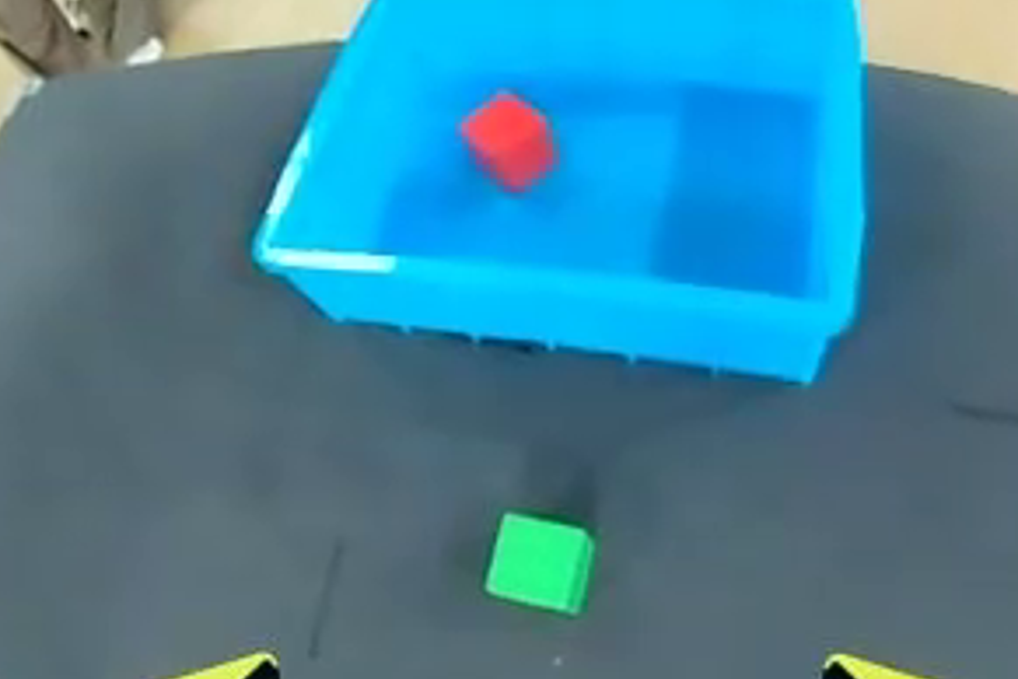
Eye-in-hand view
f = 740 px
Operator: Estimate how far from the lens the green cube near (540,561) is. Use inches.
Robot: Depth: 10.2 inches.
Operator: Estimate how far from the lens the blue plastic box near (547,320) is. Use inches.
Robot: Depth: 11.0 inches.
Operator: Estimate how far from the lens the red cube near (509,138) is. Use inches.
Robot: Depth: 12.4 inches.
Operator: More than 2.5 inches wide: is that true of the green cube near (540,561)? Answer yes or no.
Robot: no
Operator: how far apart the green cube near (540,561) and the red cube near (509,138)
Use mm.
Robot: Estimated: 184 millimeters.
